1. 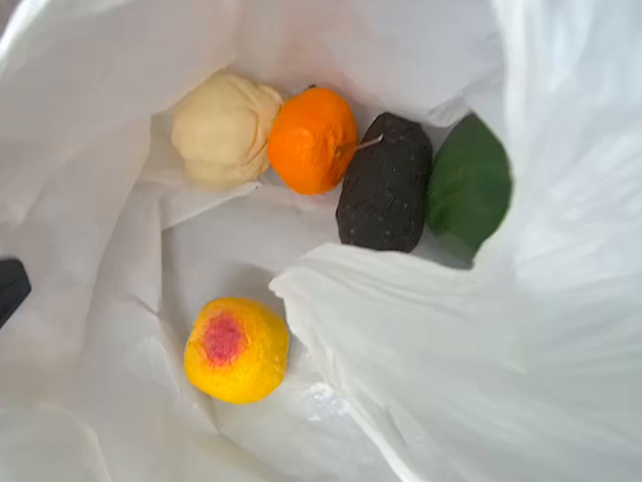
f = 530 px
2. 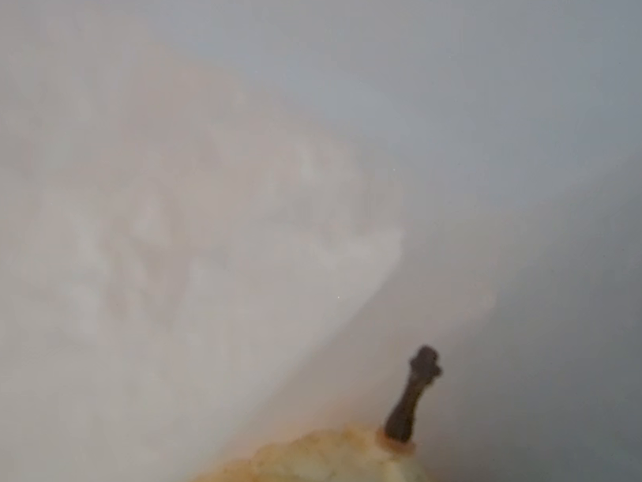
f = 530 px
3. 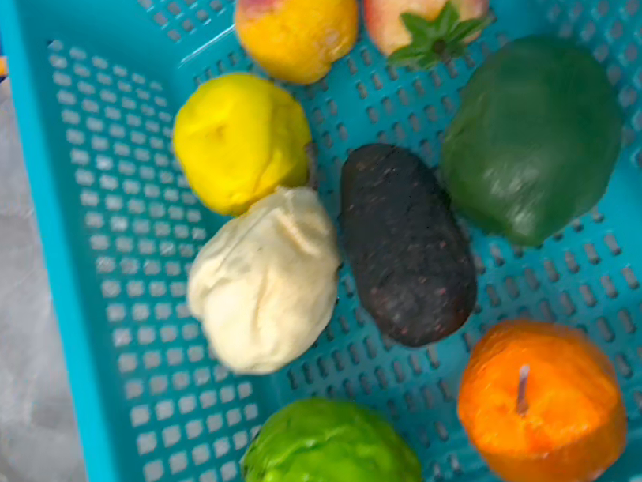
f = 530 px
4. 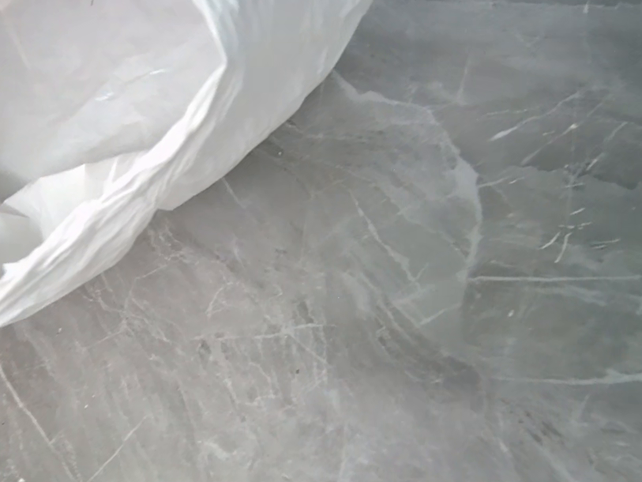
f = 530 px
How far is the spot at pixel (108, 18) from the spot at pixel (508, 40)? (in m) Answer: 0.230 metres
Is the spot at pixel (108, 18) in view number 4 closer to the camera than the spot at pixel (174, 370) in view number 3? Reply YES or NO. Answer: NO
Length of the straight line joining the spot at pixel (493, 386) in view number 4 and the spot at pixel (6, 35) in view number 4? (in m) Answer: 0.349 metres
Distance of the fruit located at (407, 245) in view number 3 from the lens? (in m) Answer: 0.220 metres
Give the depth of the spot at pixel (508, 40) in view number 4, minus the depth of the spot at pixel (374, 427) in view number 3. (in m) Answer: 0.045 metres
